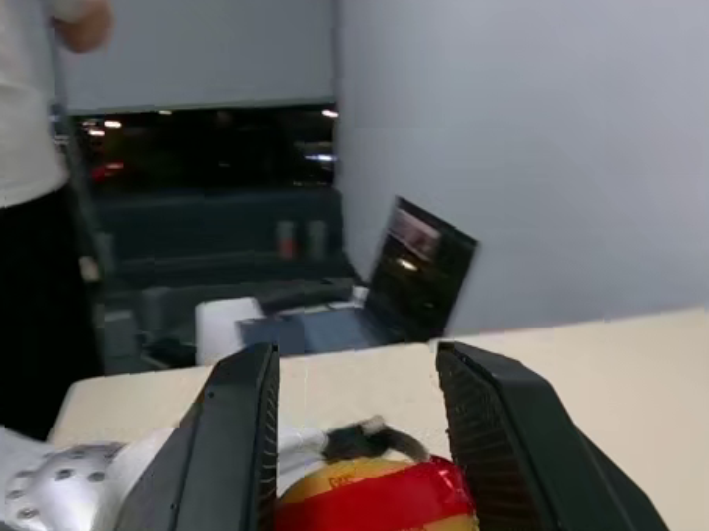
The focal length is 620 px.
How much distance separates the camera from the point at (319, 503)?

I'd estimate 0.080 meters.

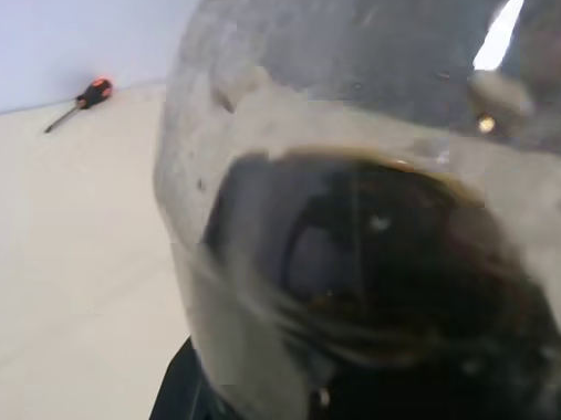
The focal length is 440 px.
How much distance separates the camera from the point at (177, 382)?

I'd estimate 0.071 meters.

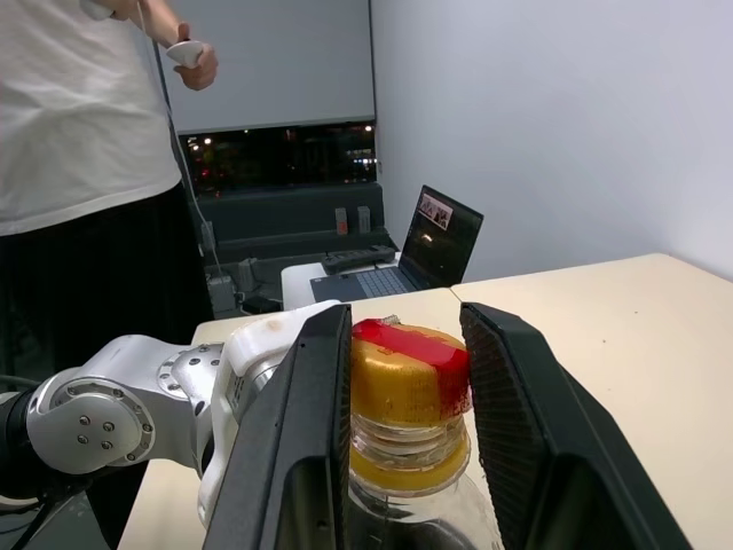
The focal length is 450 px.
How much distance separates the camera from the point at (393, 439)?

I'd estimate 0.093 meters.

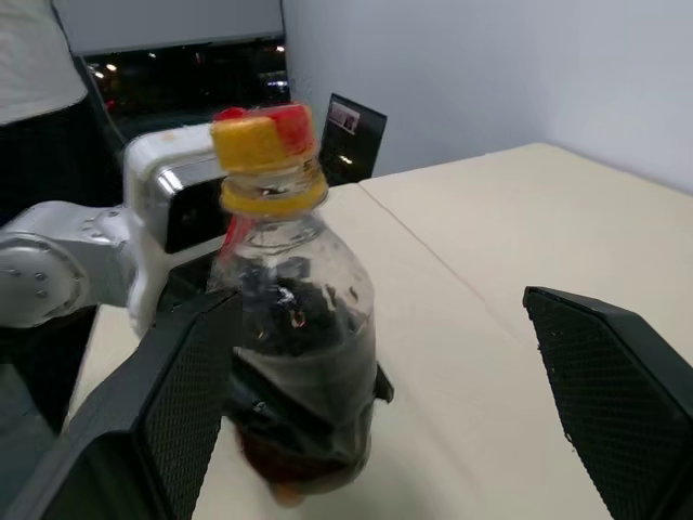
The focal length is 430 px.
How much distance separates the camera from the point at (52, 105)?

I'd estimate 0.710 meters.

